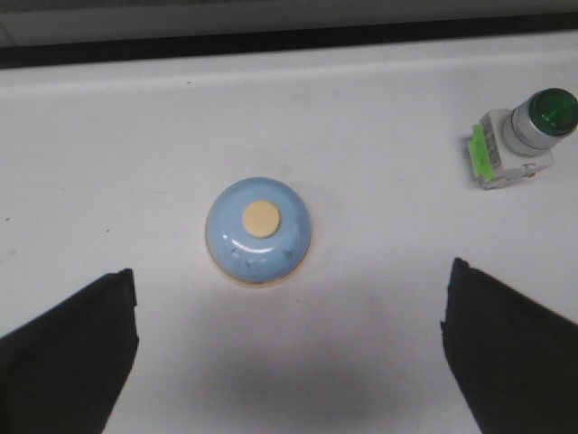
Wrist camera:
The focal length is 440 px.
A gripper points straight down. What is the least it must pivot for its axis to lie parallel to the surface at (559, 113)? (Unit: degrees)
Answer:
78 deg
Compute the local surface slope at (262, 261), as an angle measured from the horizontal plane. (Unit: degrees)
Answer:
30 deg
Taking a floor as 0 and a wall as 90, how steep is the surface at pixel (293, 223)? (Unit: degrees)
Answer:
25 deg
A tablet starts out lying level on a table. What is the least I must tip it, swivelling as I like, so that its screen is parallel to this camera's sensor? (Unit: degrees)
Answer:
15 deg
